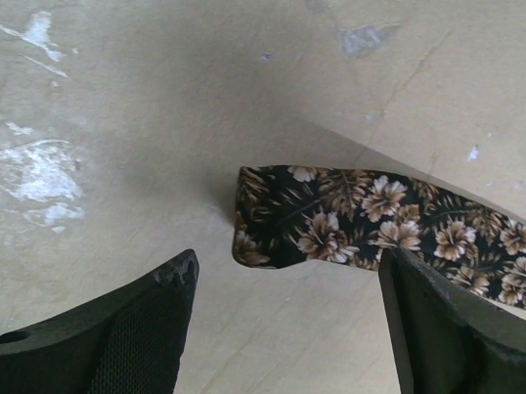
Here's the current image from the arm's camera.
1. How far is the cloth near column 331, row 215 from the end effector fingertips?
4.3 cm
